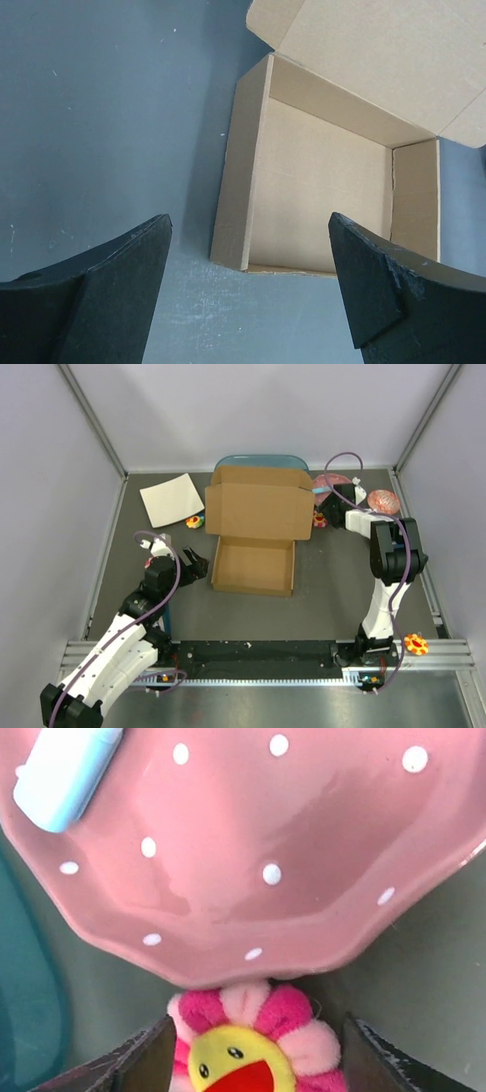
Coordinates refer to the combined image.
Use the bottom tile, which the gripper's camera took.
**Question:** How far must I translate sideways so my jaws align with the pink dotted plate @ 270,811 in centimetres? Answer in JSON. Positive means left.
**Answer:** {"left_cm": -0.4}

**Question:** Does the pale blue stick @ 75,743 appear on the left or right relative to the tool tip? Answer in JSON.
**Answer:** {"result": "left"}

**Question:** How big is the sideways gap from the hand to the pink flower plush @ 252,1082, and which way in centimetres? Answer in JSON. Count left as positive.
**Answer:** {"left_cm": 0.2}

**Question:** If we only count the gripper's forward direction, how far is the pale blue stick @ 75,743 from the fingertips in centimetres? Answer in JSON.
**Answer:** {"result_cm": 7.1}

